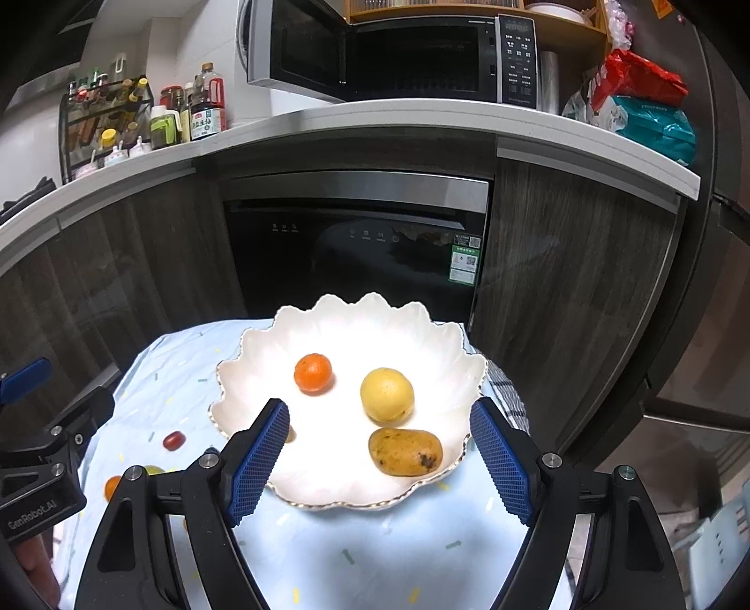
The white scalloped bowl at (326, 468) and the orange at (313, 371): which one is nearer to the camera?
white scalloped bowl

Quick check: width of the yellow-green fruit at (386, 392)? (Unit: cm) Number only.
5.4

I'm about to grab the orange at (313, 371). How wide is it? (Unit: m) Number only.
0.044

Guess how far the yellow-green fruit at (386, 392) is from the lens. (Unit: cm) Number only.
27.3

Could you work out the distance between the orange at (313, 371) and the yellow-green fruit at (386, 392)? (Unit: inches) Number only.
3.5

